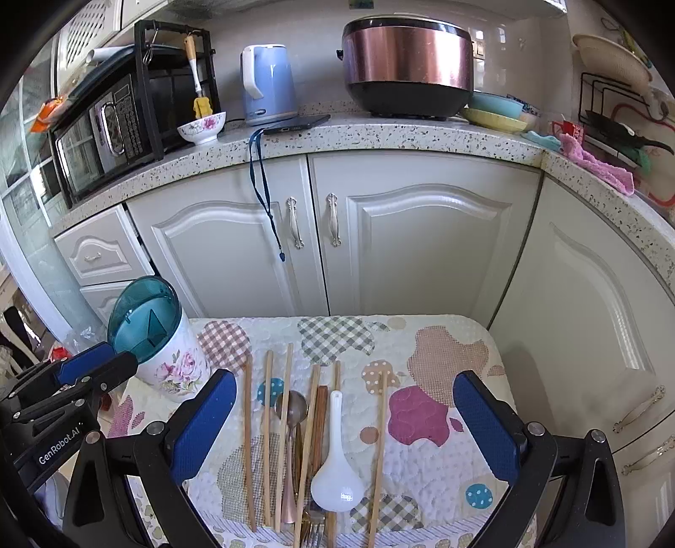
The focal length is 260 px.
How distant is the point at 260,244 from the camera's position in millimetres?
501

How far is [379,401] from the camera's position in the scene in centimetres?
29.5

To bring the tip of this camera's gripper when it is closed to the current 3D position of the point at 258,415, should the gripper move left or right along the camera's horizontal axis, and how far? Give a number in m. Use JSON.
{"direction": "left", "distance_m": 0.102}

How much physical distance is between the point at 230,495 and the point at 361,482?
149mm

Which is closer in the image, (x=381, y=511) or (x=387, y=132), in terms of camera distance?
(x=381, y=511)

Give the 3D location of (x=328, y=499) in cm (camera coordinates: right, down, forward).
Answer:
(-1.2, 19.8, 20.1)

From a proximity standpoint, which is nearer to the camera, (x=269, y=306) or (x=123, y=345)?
(x=123, y=345)

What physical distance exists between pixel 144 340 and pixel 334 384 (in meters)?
0.27

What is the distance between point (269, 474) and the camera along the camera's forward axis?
23.2 cm

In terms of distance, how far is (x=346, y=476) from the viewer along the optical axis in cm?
22.6

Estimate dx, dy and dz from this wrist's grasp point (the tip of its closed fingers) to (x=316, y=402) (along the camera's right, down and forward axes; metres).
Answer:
(-0.030, 0.088, 0.166)

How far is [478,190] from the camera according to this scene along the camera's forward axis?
0.39 meters

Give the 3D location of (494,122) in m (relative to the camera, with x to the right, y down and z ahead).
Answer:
(0.322, -0.370, 0.377)

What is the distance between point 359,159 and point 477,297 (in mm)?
434

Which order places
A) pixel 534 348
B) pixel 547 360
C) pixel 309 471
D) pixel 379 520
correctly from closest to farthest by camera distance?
pixel 379 520 → pixel 309 471 → pixel 547 360 → pixel 534 348

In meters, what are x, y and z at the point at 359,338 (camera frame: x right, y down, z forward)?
(0.027, 0.055, 0.363)

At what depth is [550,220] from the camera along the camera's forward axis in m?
0.35

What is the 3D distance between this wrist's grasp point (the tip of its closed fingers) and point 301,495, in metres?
0.19

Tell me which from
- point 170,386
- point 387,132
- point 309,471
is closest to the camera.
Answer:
point 309,471

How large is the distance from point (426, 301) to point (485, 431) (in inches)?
21.60

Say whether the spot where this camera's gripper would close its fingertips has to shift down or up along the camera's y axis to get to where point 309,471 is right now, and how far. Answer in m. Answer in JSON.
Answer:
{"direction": "down", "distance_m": 0.149}

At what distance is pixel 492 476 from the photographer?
0.662ft

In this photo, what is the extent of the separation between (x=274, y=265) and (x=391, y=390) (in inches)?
14.26

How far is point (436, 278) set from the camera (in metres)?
0.55

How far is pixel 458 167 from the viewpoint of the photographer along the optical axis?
1.205ft

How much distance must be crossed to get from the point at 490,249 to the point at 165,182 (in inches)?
26.48

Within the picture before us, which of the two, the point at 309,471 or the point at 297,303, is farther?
the point at 297,303
